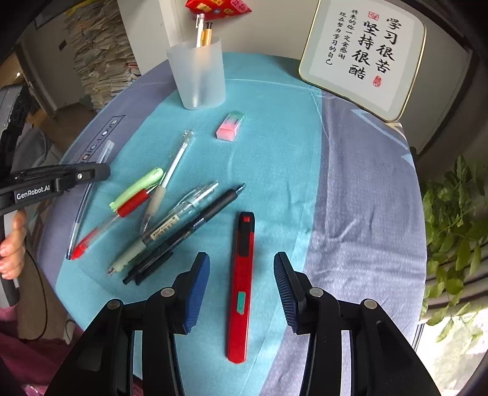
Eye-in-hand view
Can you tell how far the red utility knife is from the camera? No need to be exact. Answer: Around 5 inches.
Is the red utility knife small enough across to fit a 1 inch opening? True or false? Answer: True.
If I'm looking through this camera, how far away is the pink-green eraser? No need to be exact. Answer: Around 8 inches.
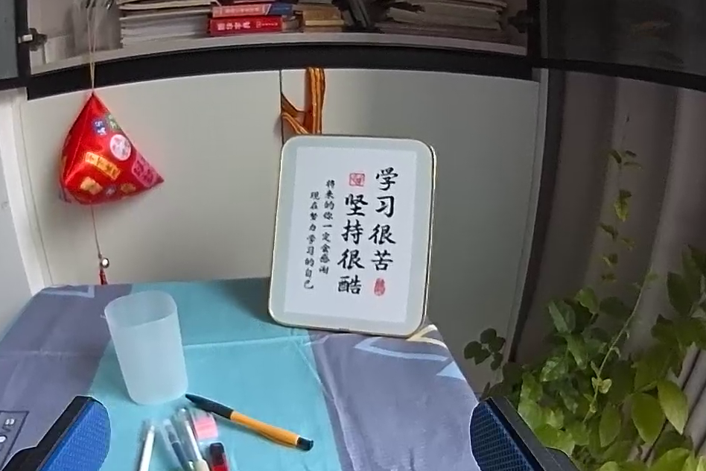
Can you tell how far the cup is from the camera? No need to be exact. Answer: Around 16 inches.
